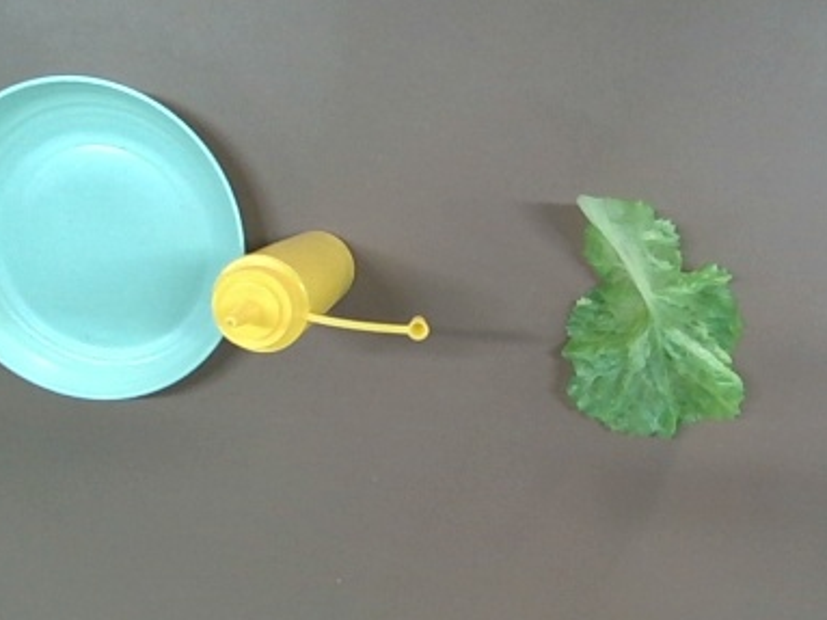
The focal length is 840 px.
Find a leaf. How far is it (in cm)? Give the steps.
Position in the image: (653, 333)
Endpoints: (654, 212), (654, 435)
Size in pixels = 435 - 212 = 223 px
Physical size ≈ 14.4 cm
Depth = focal length * physical size / size in pixels = 840 * 14.4 / 223 = 54.2 cm
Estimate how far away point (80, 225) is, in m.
0.528
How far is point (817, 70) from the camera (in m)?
0.497
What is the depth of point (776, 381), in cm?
54.5
